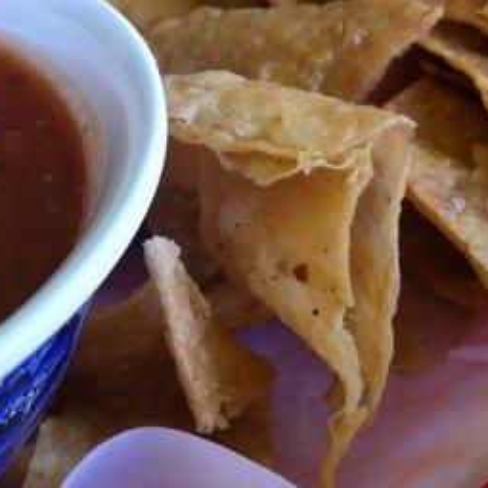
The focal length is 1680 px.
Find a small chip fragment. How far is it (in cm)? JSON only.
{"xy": [297, 43], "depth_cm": 31.3}
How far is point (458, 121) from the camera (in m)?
0.31
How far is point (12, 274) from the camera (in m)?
0.25
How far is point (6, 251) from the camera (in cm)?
25.3
